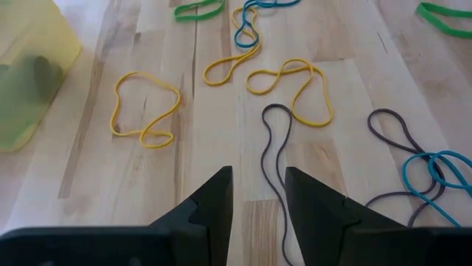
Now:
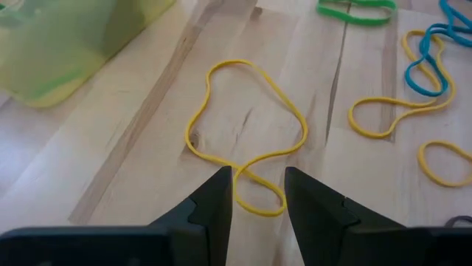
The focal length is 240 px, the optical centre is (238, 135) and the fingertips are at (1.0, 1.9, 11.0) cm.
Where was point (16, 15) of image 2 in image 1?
out of view
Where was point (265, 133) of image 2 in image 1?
[157, 107]
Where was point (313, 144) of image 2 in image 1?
[185, 102]
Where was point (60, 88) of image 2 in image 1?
[23, 133]
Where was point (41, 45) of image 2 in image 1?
out of view
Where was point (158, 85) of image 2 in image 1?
[86, 107]
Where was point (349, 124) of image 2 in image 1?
[205, 82]
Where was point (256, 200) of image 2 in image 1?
[156, 142]
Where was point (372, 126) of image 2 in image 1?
[219, 78]
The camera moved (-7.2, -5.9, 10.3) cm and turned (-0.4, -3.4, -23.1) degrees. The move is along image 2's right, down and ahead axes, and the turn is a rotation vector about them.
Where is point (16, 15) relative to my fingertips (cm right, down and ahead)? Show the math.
Match in image 1: out of view, so can't triangulate
Depth ≈ 12.5 cm
Right of the camera = (x − centre x) × depth ÷ focal length = (16 − 238) × 12.5 ÷ 240 = -11.6 cm
Down from the camera = (y − centre y) × depth ÷ focal length = (15 − 135) × 12.5 ÷ 240 = -6.2 cm
Offset = (right, down, depth) − fingertips = (-11.6, -6.2, 12.5) − (1.0, 1.9, 11.0) = (-12.6, -8.1, 1.5) cm
If I closed now, would that point be between the fingertips? no
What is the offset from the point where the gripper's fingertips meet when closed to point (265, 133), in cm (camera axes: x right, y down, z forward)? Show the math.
Match in image 1: (157, 107)
Lens distortion: small
With the camera's turn undone = (157, 107) rotated by (0.4, 3.4, 23.1) degrees = (190, 80)
Shift in x = 190 − 265 = -75 px
Pixels from centre = 190 − 238 = -48 px
Depth = (focal length × move right − pixels from centre × move ahead) ÷ shift = (240 × (-7.2) − (-48) × 10.3) ÷ (-75) = (-1728 − (-494.4)) ÷ (-75) = -1233.6 ÷ (-75) = 16.4 cm
Right of the camera = (x − centre x) × depth ÷ focal length = (265 − 238) × 16.4 ÷ 240 = 1.8 cm
Down from the camera = (y − centre y) × depth ÷ focal length = (133 − 135) × 16.4 ÷ 240 = -0.1 cm
Offset = (right, down, depth) − fingertips = (1.8, -0.1, 16.4) − (1.0, 1.9, 11.0) = (0.8, -2.0, 5.4) cm
If I closed now, would that point be between the fingertips? no
